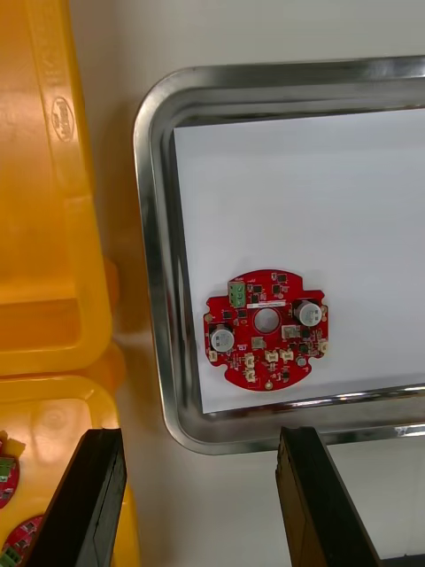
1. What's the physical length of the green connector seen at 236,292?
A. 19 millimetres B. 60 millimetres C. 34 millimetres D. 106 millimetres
A.
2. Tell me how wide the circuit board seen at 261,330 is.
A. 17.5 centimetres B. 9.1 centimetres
B.
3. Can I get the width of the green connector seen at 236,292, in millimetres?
12 millimetres
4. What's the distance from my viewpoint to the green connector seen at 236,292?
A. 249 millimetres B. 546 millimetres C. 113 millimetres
A.
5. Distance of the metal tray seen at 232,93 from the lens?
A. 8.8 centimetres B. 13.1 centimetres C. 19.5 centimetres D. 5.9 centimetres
C.
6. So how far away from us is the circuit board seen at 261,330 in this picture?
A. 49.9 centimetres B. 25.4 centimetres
B.
